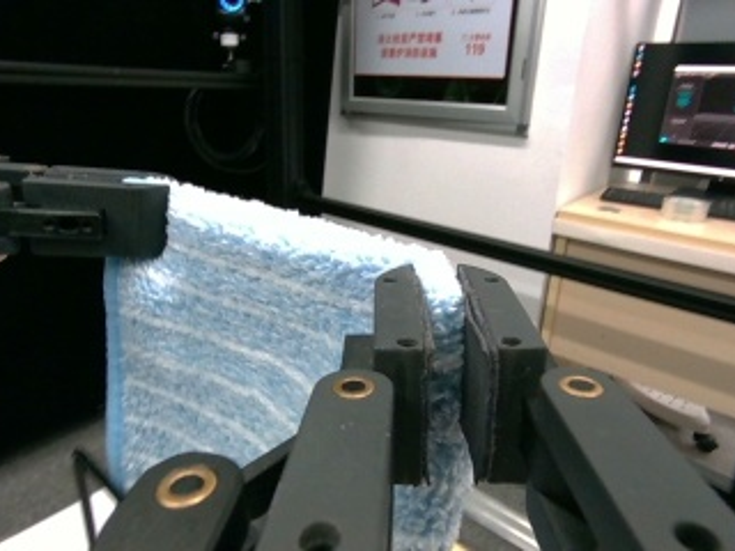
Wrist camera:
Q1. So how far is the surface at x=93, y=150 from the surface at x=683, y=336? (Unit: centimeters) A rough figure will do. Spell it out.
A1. one hundred forty-seven centimetres

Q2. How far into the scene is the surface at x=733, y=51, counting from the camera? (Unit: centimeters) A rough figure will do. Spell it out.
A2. one hundred twenty-four centimetres

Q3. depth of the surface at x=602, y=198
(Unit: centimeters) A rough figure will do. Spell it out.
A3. one hundred thirty-four centimetres

